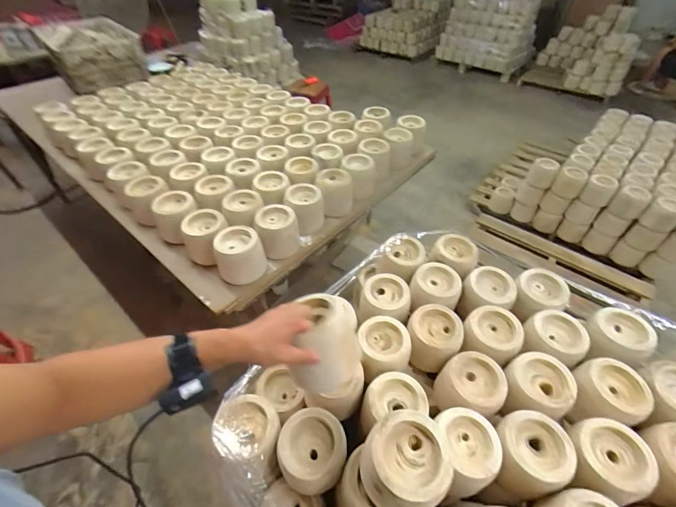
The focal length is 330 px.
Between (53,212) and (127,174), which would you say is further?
(53,212)

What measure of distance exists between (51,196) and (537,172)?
2.806 meters

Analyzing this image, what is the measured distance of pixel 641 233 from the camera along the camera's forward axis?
145.6 centimetres

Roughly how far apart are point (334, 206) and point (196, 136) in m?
0.631

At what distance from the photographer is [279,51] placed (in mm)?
2333

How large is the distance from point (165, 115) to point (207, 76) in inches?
17.30

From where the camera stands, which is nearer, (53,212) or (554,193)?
(554,193)

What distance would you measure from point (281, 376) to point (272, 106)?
1198 mm

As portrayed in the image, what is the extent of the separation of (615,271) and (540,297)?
109.3 centimetres

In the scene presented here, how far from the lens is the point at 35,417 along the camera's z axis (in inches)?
13.49

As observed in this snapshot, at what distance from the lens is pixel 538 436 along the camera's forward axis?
62.3 cm

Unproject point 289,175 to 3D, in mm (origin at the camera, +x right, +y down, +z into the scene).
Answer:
(-171, -276, 1150)

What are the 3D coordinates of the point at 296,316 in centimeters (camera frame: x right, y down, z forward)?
(-6.7, 10.2, 52.9)

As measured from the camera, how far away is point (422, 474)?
19.04 inches

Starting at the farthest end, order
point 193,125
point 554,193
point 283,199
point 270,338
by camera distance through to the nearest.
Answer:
point 554,193
point 193,125
point 283,199
point 270,338

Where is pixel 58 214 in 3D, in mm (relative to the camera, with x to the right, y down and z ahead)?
(-1706, -239, 1988)

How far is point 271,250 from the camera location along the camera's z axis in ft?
3.207

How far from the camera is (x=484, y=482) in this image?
578mm

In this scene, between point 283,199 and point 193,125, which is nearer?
point 283,199

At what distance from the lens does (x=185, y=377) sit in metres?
0.439

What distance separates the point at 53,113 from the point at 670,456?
7.132 ft

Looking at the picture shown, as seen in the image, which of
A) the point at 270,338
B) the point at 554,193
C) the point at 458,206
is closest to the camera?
the point at 270,338

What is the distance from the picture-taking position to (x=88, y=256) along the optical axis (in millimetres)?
1855
